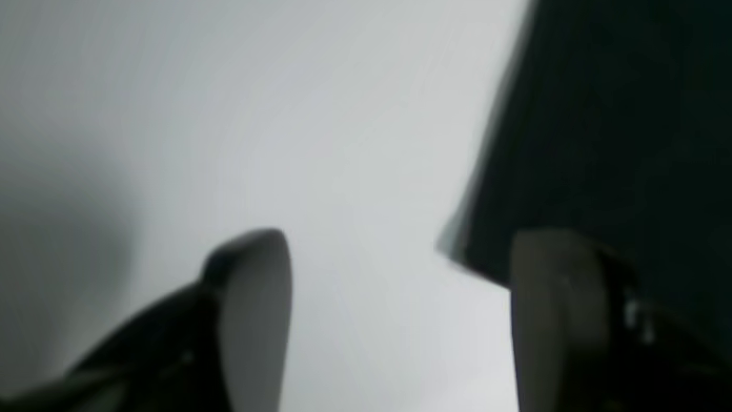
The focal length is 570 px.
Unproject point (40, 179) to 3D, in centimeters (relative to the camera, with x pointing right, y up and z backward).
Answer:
(-12.5, 0.9, -23.4)

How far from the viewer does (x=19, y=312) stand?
212 millimetres

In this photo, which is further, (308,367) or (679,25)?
(679,25)

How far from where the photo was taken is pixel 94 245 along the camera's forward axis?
8.84 inches

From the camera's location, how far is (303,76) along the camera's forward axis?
0.865 feet

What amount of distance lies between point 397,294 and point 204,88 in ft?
0.397

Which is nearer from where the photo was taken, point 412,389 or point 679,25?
point 412,389

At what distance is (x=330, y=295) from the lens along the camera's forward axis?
8.69 inches

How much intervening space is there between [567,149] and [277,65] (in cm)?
13.5

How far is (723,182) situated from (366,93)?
0.171 metres

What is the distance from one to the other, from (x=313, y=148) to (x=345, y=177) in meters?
0.019

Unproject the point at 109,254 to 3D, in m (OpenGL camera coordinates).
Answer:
(-0.096, -0.019, -0.223)

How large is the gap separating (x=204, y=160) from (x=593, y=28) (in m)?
0.198

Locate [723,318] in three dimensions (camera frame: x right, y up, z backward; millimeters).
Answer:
(153, -48, -229)

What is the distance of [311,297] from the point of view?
0.722 feet

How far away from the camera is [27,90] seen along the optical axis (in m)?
0.251

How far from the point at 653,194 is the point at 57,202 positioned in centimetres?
24.9

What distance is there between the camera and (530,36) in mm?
284

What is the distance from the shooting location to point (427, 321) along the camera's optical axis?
219mm

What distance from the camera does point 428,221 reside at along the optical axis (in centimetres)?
23.7
